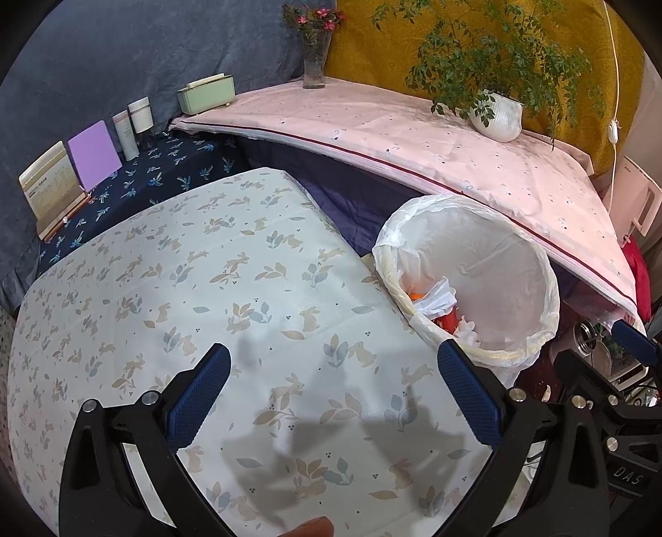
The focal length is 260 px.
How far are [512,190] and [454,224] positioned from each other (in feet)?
0.44

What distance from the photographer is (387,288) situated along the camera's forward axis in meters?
0.24

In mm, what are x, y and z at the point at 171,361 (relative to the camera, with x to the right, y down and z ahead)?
(-152, 88, 195)

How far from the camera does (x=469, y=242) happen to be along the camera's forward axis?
0.37 metres

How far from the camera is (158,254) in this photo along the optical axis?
0.936ft

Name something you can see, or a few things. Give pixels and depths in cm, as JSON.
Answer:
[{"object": "rabbit-print cloth", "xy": [206, 289], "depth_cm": 25.1}]

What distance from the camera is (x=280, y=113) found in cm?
58.7

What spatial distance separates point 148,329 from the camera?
0.21m

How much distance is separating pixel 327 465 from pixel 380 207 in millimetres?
586

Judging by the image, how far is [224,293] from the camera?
0.813 ft

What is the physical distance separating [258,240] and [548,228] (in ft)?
1.38

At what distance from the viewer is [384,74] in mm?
836

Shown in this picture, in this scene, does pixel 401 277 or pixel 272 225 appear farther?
pixel 401 277

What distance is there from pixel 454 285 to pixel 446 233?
4.41 inches

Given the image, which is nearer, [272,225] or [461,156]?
[272,225]

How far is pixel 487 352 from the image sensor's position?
0.613 feet

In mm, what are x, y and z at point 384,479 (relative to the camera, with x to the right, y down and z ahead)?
(39, 155, 136)

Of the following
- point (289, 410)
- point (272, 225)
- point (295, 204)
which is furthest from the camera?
point (295, 204)
